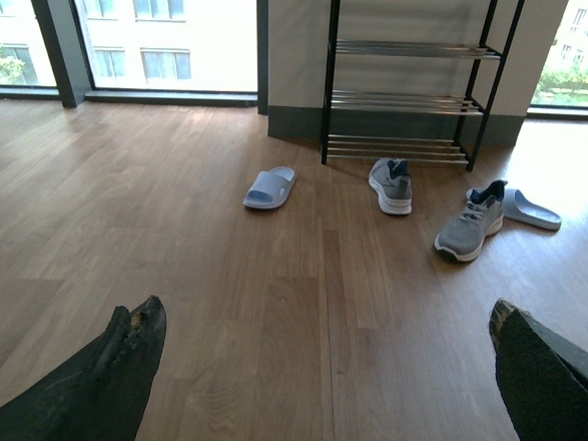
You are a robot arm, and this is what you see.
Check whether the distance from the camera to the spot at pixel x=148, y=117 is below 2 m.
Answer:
yes
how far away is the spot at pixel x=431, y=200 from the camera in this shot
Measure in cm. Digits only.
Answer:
109.8
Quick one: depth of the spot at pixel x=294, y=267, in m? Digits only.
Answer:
0.878
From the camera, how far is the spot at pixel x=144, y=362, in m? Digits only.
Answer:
0.086
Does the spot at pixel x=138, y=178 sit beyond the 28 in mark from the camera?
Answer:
yes
